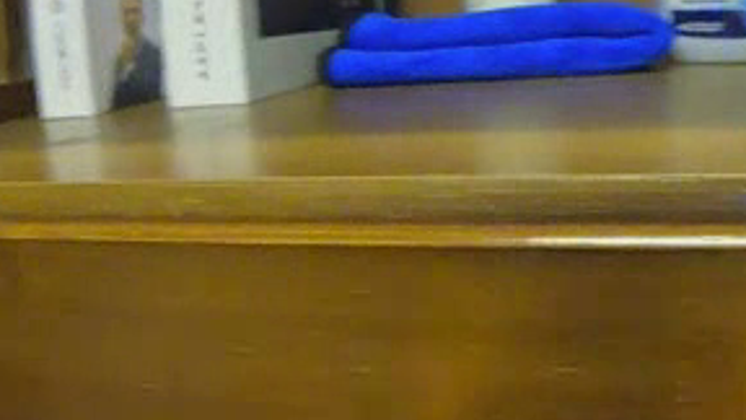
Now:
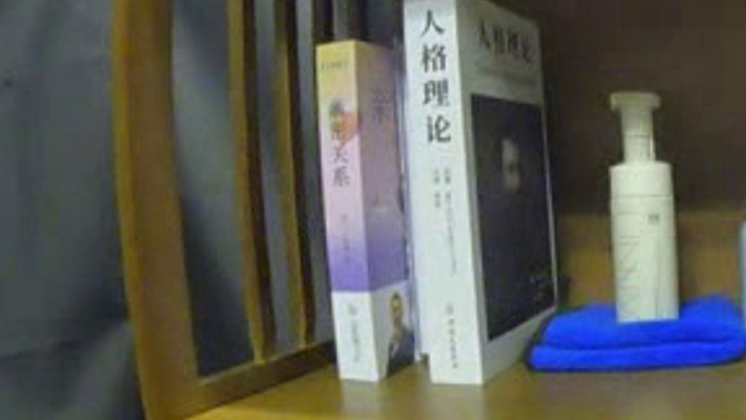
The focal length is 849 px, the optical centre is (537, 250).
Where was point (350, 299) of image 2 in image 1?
out of view
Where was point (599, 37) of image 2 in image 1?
out of view
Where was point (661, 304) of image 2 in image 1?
out of view
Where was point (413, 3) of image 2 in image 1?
out of view
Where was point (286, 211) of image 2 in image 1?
out of view
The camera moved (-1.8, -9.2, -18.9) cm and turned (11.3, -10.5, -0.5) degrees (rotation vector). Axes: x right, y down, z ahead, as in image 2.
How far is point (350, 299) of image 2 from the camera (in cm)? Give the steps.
In image 1: out of view, so can't triangulate
Depth by eye ≈ 52.4 cm
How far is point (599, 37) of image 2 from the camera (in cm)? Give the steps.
In image 1: out of view, so can't triangulate
Depth by eye ≈ 67.7 cm
